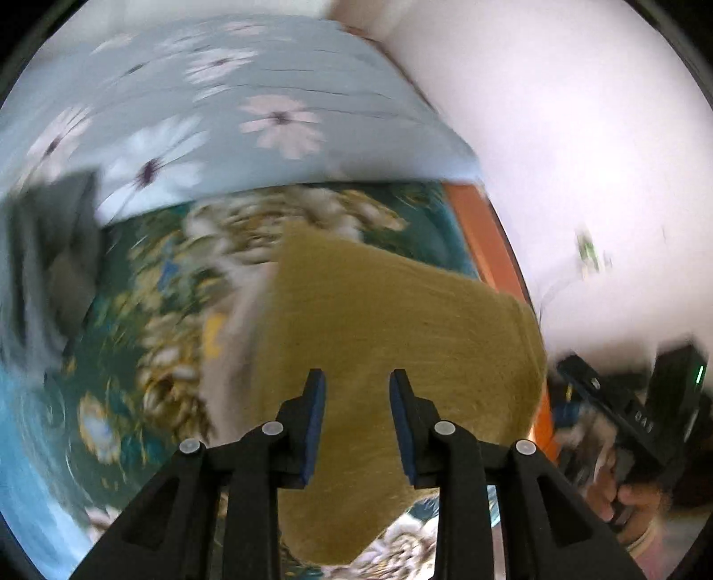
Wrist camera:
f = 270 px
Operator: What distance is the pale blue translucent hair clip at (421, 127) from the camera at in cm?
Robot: I'd need a view that shows the pale blue translucent hair clip, and this one doesn't.
Operator: Estimate the camera's range to the spot at pixel (177, 164). Report lengths in cm.
Robot: 30.0 cm
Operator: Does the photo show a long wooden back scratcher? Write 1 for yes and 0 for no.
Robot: 0
Operator: Is the mustard-yellow knitted garment at (401, 321) more remote from the camera than the spot at pixel (433, 167)? Write 1 for yes and 0 for no.
Robot: 0
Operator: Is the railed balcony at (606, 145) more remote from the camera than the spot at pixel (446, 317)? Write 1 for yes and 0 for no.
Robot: I can't find the railed balcony in this picture.
